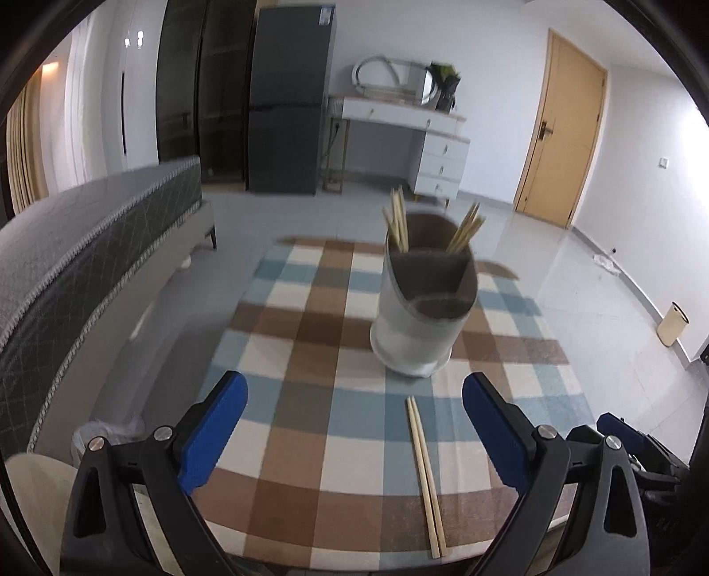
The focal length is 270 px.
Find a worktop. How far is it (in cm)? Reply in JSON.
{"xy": [476, 509], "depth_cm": 20.3}
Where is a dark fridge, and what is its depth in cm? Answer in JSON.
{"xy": [288, 102], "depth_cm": 131.0}
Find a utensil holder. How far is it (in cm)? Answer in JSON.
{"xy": [422, 310], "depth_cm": 28.4}
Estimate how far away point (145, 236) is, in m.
0.623
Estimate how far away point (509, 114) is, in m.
1.689
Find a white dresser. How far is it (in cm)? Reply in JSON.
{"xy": [425, 142], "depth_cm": 156.1}
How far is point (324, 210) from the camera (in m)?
1.593
